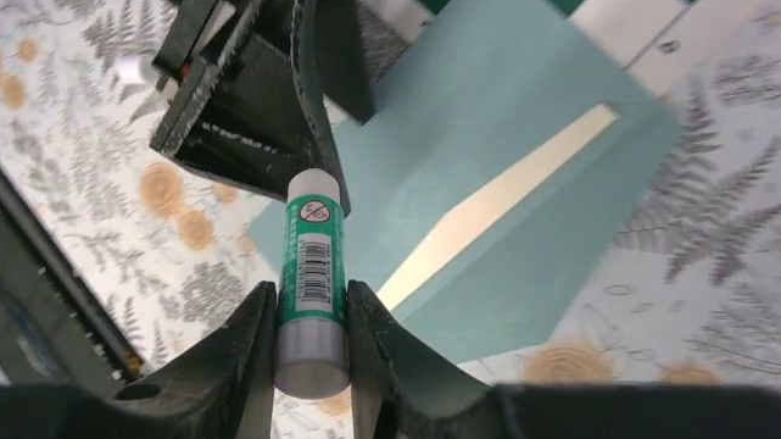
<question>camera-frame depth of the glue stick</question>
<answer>5 inches</answer>
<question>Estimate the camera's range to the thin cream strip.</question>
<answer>11 inches</answer>
